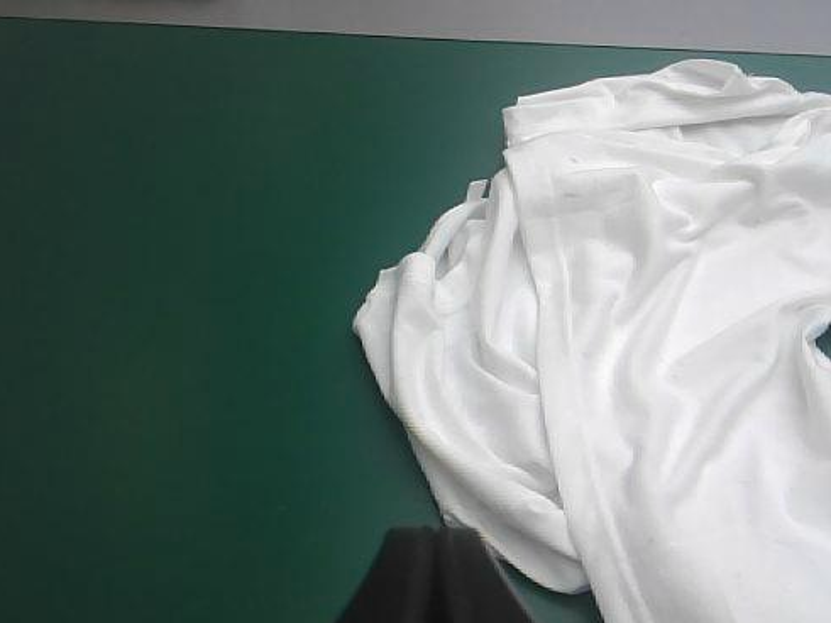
How far sideways must you move the gripper to be aligned with the cloth @ <605, 376>? I need it in cm. -> 10.1 right
How much approach distance remains between the fingertips and the cloth @ <605, 376>? I need it in cm. Leave out the unit. -> 34.6
